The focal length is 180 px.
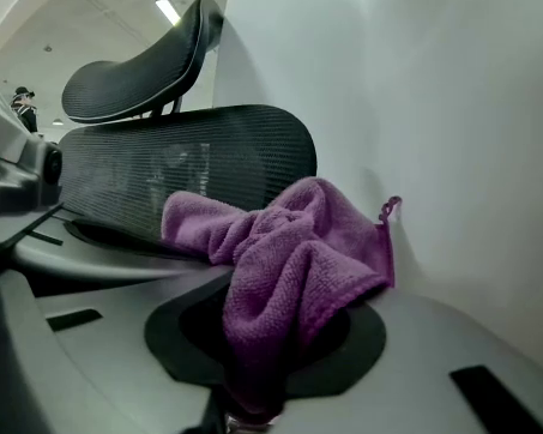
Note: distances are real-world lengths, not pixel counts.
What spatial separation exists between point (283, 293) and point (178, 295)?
0.04m

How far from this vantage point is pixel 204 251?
118mm

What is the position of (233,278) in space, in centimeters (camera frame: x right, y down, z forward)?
(-1.8, 3.0, 8.6)

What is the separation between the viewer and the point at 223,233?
0.11m

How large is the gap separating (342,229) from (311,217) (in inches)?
0.90

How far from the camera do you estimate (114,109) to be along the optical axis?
17.1 cm

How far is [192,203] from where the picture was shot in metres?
0.13

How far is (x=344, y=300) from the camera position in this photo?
6.7cm

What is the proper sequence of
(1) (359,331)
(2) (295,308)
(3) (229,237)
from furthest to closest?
(3) (229,237)
(2) (295,308)
(1) (359,331)

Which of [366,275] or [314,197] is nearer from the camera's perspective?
[366,275]

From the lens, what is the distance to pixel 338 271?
74 mm

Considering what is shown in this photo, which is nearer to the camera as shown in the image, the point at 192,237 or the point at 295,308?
the point at 295,308

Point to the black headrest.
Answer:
(144, 73)

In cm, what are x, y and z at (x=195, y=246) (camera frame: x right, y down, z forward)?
(-5.1, 2.1, 12.0)

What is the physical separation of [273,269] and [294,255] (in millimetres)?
11

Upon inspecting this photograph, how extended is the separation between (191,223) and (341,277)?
4.11 inches

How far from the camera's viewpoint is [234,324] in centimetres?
7.9

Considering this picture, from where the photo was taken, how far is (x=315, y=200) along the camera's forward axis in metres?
0.11
